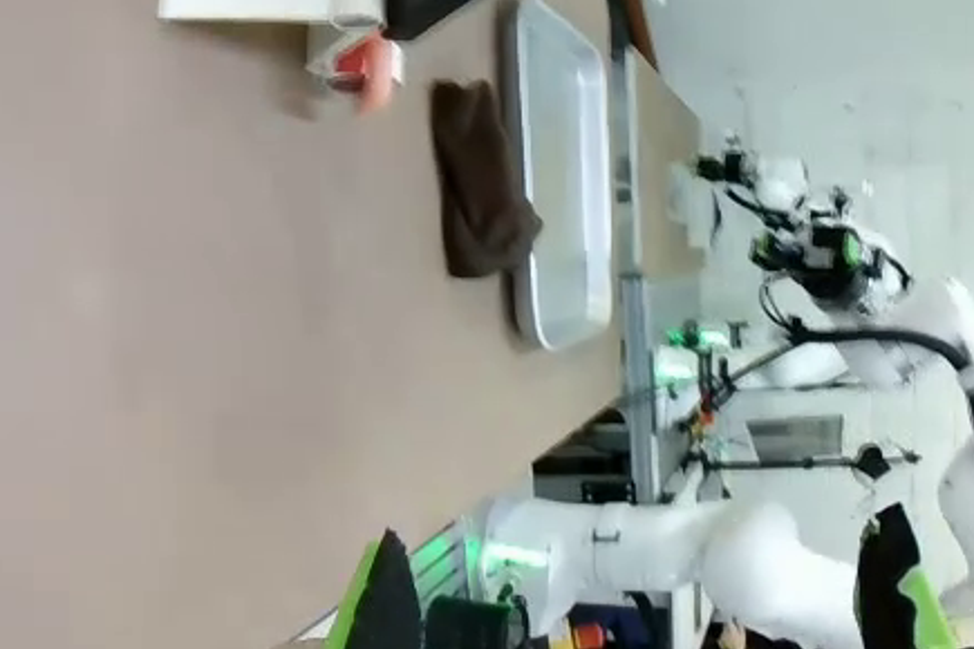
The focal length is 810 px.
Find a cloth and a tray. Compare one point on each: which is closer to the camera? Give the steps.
Cloth: at (489, 222), depth ≈ 65.2 cm
Tray: at (558, 124), depth ≈ 92.5 cm
Compare the depths: 65.2 < 92.5
Closer to the camera: cloth
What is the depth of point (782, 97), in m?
3.894
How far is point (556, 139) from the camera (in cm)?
91.2
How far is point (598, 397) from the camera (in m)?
1.057
